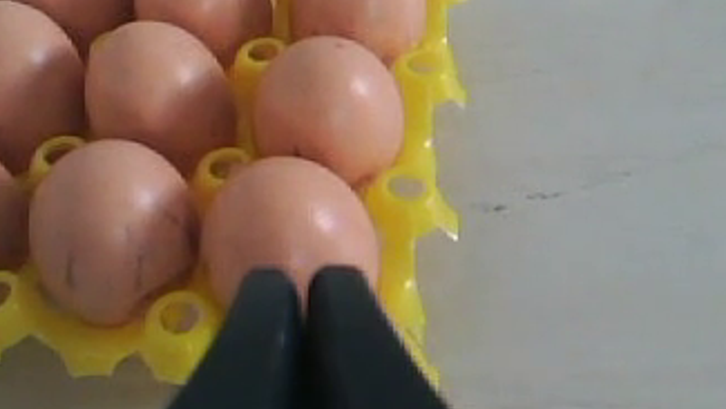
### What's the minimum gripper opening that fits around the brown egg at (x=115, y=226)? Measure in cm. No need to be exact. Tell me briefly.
4 centimetres wide.

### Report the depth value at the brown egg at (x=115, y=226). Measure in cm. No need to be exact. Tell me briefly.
Close to 27 centimetres.

